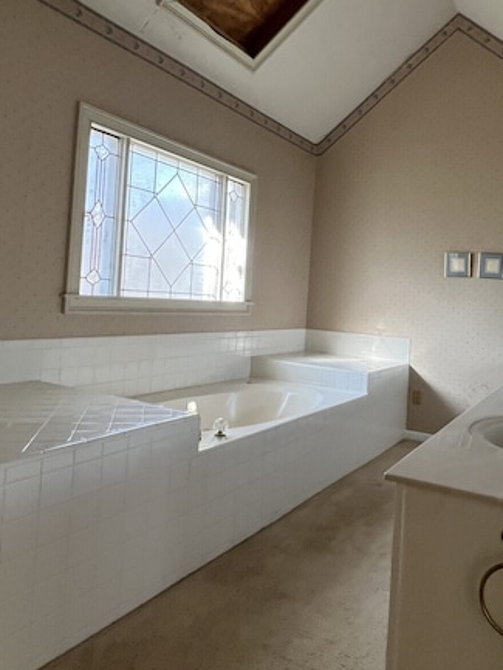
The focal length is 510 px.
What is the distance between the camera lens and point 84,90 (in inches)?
108

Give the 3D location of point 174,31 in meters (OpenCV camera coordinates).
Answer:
(-0.44, -1.81, 2.93)

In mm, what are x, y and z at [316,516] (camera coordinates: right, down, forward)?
(372, 934, 2772)

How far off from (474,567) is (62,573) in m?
1.33

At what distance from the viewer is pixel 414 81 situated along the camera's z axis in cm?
388

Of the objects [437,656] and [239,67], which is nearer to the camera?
[437,656]

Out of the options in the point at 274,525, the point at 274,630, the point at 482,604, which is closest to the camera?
the point at 482,604

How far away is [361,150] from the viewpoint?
13.8 feet

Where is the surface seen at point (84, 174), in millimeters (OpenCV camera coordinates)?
(-854, -872, 2774)

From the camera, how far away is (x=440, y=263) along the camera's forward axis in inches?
152

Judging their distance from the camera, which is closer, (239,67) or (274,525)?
(274,525)

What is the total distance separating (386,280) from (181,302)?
68.8 inches

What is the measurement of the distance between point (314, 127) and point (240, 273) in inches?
57.9

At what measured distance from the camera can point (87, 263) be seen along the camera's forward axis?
2.97 m

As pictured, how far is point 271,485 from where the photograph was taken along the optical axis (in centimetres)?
267

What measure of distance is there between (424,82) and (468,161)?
2.55ft

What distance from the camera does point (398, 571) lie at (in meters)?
1.02

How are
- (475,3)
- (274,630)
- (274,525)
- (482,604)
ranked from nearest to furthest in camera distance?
(482,604)
(274,630)
(274,525)
(475,3)

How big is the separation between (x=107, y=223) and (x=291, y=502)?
1.87 meters

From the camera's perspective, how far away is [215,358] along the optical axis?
3.75 metres

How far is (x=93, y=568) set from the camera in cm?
187

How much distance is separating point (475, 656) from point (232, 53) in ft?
11.0
